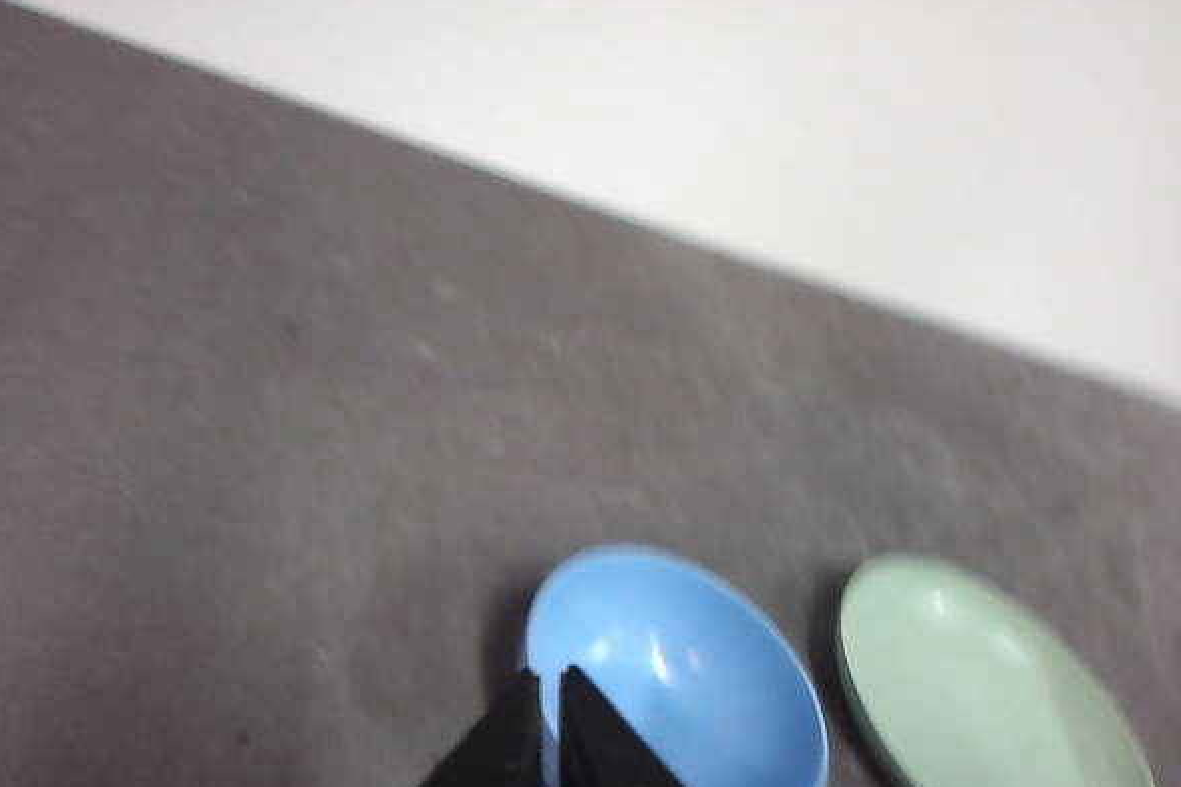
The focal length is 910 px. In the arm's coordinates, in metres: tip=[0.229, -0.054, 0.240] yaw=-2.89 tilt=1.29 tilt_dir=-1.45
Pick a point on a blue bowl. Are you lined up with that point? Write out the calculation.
Blue bowl: pixel (672, 645)
Where the gripper would land if lowered straight down: below the picture
Gap right in the picture ≈ 0.138 m
Gap up in the picture ≈ 0.204 m
Picture right, in the arm's axes = (cos(yaw), sin(yaw)) = (cos(-2.89), sin(-2.89)) = (-0.969, -0.249)
Picture up, in the arm's axes = (-sin(yaw), cos(yaw)) = (0.249, -0.969)
Move = gap right * picture right + gap up * picture up = 0.138 * (-0.969, -0.249) + 0.204 * (0.249, -0.969) = (-0.083, -0.232) m
Target = tip + move = (0.229, -0.054) + (-0.083, -0.232) = (0.146, -0.286) m
Distance to move = sqrt((-0.083)^2 + (-0.232)^2) = 0.246 m
Lined up (within 0.02 m)? 0.246 >= 0.02, so no
